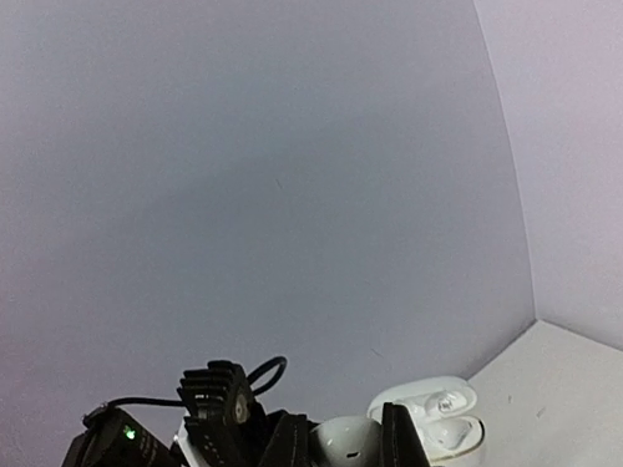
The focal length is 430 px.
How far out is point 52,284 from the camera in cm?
41.2

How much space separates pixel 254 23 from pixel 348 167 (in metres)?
0.216

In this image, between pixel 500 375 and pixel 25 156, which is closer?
pixel 25 156

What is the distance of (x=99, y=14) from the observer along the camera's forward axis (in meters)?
0.382

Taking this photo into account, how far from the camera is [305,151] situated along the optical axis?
514mm

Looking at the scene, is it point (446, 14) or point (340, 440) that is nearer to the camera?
point (340, 440)

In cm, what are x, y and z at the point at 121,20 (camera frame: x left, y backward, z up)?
(20.9, -39.4, 22.7)

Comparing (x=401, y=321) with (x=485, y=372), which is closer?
(x=401, y=321)

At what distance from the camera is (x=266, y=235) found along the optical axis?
51.1 cm

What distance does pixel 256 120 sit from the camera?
48.1 centimetres

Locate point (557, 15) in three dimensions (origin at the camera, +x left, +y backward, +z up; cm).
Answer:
(-33.8, -47.0, 30.1)

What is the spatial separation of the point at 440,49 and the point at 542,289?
486 mm

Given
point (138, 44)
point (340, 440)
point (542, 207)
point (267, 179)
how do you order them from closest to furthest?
1. point (340, 440)
2. point (138, 44)
3. point (267, 179)
4. point (542, 207)

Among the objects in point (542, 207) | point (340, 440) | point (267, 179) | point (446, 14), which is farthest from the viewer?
point (542, 207)

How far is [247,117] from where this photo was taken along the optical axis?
47.6cm

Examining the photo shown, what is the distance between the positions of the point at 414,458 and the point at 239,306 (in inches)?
17.88

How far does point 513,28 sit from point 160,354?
670 millimetres

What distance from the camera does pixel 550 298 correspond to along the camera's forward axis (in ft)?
2.374

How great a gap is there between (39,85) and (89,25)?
83 millimetres

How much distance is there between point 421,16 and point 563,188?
13.81 inches

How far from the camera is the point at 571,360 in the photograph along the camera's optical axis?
24.45 inches

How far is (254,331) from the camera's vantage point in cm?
52.5

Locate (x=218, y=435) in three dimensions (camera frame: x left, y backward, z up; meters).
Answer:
(0.039, -0.162, -0.083)
